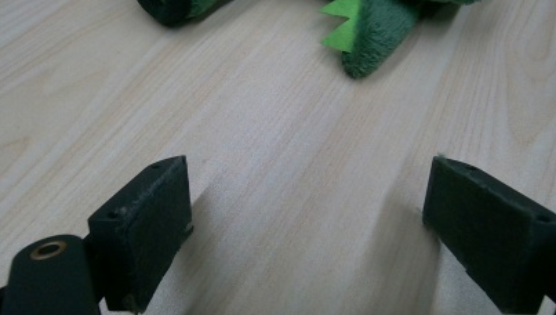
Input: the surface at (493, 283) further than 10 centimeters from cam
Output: No.
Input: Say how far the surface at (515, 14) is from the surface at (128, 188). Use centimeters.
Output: 19.4 centimeters.
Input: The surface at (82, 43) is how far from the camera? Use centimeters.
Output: 14.2 centimeters.
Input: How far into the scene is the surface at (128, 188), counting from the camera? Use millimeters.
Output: 68 millimeters.
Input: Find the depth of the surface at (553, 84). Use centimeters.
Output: 12.9 centimeters.
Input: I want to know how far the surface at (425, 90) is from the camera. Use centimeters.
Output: 12.8 centimeters.
